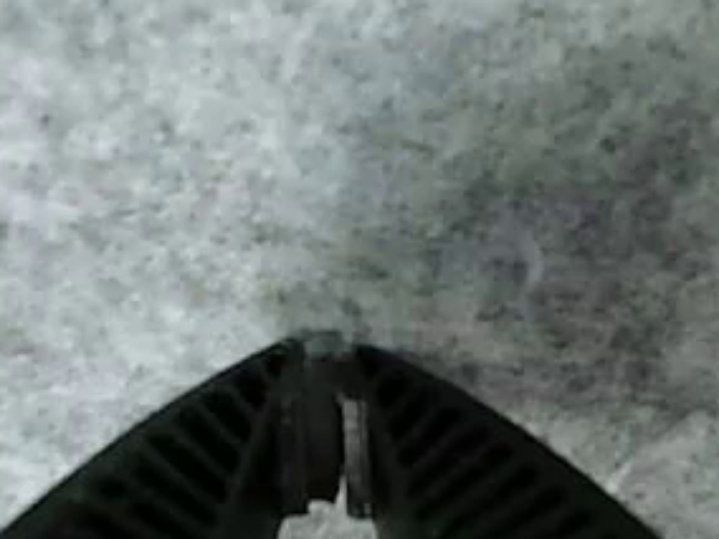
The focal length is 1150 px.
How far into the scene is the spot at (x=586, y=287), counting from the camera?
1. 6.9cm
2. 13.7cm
2. 13.7cm
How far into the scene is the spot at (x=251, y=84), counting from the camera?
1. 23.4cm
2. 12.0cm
2. 12.0cm
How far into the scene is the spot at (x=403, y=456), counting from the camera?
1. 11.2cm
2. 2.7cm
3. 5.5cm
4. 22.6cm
1. 11.2cm
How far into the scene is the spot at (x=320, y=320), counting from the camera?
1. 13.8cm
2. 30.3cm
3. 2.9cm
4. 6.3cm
1. 13.8cm
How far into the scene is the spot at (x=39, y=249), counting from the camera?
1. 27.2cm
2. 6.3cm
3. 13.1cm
3. 13.1cm
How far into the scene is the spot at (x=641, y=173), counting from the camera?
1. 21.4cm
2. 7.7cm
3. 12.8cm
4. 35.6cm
3. 12.8cm
